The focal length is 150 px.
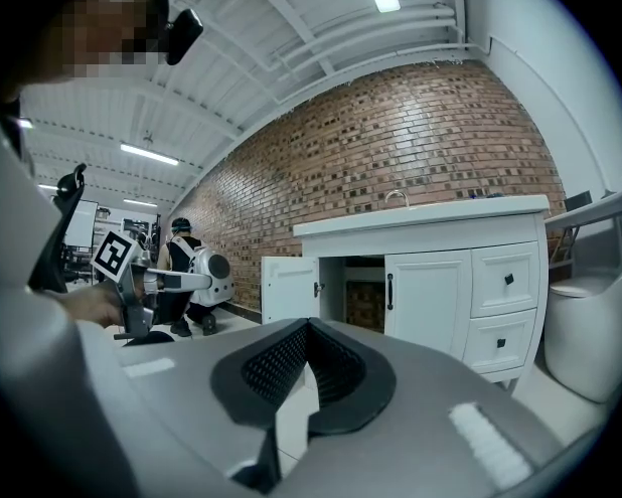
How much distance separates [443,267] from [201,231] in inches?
118.84

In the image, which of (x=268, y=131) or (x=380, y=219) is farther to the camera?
(x=268, y=131)

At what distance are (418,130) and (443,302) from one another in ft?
3.626

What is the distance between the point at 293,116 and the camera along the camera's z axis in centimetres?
134.6

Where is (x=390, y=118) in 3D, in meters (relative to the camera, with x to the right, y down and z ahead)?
(0.599, -0.979, 0.851)

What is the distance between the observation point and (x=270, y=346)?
0.070 metres

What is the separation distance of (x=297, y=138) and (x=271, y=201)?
688 mm

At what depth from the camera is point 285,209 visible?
130.8 cm

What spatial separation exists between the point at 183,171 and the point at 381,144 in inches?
152.14

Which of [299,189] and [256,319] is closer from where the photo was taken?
[299,189]

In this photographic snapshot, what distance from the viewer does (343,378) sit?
68 mm

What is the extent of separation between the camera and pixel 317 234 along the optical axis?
59.4cm

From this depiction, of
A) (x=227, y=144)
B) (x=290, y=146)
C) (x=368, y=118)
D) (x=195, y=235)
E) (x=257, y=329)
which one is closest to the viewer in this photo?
(x=257, y=329)

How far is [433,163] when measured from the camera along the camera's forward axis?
72.5cm

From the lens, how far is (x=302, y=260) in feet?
1.792

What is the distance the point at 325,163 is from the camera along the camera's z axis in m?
1.118

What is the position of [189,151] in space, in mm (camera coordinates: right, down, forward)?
(-2393, -1923, 2190)
